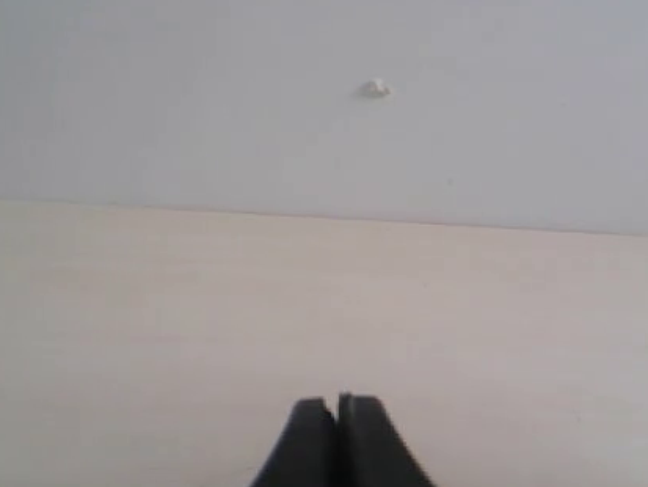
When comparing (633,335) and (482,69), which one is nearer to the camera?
(633,335)

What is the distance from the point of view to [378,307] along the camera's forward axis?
59.5 cm

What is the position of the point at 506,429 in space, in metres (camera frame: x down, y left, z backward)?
(0.114, -0.112, -0.475)

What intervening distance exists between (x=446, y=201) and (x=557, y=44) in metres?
0.175

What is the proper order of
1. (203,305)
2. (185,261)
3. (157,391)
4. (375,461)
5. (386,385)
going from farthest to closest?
(185,261)
(203,305)
(386,385)
(157,391)
(375,461)

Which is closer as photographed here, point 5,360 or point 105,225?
point 5,360

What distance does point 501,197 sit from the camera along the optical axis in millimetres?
762

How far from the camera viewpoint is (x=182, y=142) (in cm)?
69.3

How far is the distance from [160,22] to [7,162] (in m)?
0.184

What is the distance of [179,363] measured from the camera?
498 millimetres

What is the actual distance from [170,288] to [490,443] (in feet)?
0.865

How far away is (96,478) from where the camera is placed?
400mm

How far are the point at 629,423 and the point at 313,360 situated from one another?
208 millimetres

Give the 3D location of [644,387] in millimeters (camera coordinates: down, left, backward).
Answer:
(99, -222, -536)

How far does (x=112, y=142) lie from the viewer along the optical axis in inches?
26.95

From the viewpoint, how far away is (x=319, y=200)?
2.424ft

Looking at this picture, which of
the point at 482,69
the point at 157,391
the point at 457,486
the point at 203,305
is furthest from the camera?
the point at 482,69

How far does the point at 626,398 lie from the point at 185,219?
0.396 meters

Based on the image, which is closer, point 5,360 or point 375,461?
point 375,461

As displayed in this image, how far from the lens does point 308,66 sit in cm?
67.8

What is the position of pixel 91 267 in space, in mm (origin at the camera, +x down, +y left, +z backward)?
(19, 179, -599)

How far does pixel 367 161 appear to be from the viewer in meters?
0.727

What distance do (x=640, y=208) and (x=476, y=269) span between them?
0.742 feet
